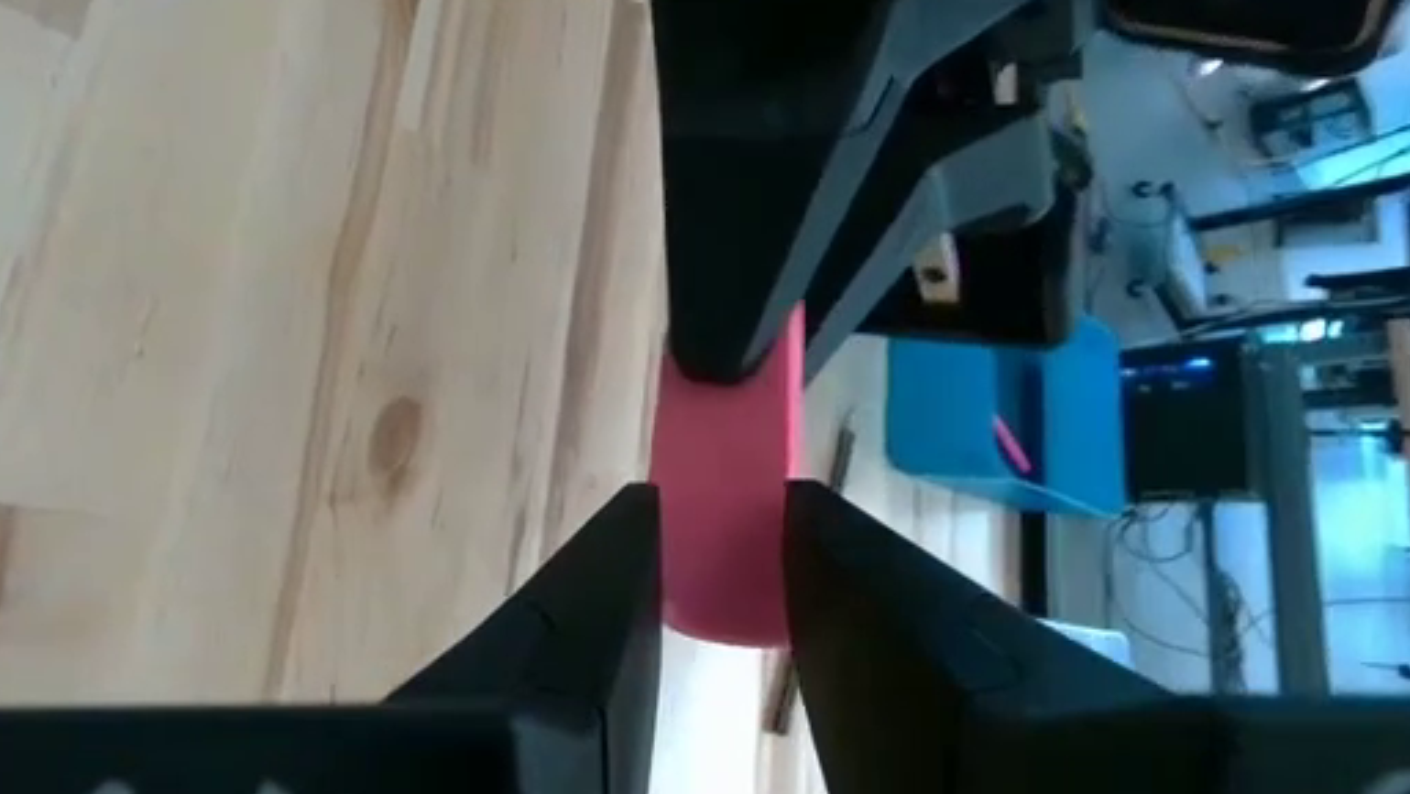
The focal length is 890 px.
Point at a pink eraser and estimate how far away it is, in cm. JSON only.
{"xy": [724, 424], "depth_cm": 11.3}
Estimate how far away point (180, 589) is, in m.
0.243
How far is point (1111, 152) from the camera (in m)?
3.357
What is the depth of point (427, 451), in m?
0.302
